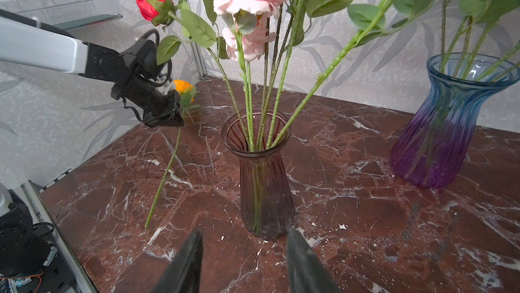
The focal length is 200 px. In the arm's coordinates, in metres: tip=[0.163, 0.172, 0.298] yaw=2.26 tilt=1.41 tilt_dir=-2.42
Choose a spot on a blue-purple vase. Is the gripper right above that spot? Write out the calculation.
Blue-purple vase: pixel (448, 134)
Going straight down, the gripper lands: below the picture
Gap right in the picture ≈ 0.323 m
Gap up in the picture ≈ 0.216 m
Picture right, in the arm's axes = (cos(yaw), sin(yaw)) = (cos(2.26), sin(2.26)) = (-0.636, 0.772)
Picture up, in the arm's axes = (-sin(yaw), cos(yaw)) = (-0.772, -0.636)
Move = gap right × picture right + gap up × picture up = 0.323 × (-0.636, 0.772) + 0.216 × (-0.772, -0.636) = (-0.372, 0.112) m
Target = tip + move = (0.163, 0.172) + (-0.372, 0.112) = (-0.209, 0.284) m
Length of the move = √((-0.372)² + 0.112²) = 0.388 m
Lined up (within 0.02 m)? 0.388 ≥ 0.02, so no
